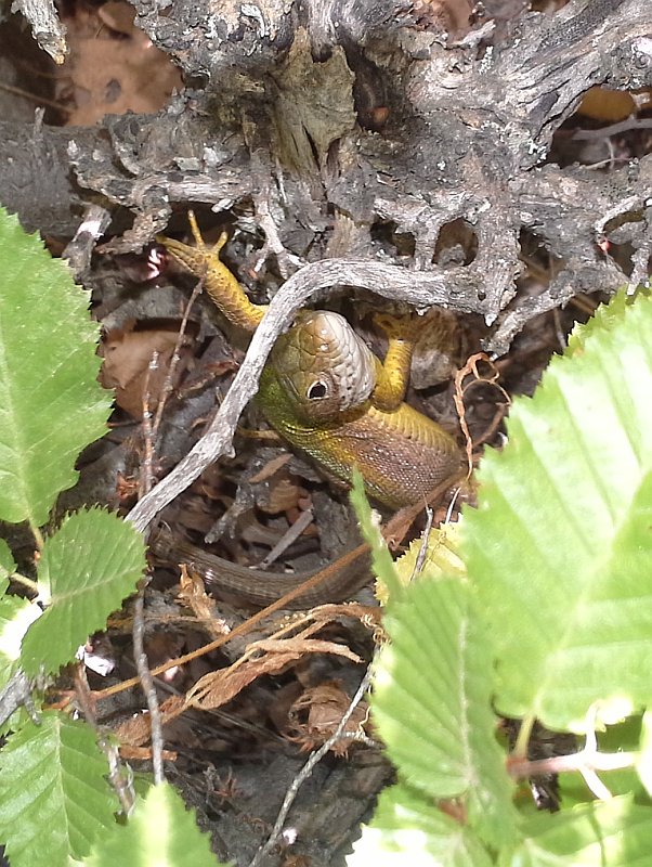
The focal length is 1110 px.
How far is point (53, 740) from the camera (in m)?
0.301
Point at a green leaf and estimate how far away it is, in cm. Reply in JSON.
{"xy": [444, 704], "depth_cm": 23.9}
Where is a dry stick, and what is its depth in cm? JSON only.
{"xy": [139, 605], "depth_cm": 31.3}
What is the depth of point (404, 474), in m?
0.454
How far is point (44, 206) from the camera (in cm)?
37.1
